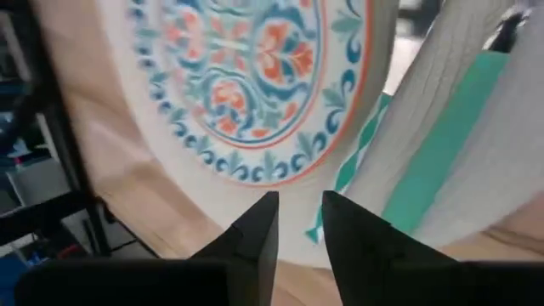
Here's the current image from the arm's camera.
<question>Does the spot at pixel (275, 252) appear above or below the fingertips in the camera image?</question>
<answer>below</answer>
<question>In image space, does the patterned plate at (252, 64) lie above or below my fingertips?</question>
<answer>above</answer>
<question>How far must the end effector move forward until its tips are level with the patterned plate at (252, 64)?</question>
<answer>9.8 cm</answer>
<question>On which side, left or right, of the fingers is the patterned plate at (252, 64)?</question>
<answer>left</answer>
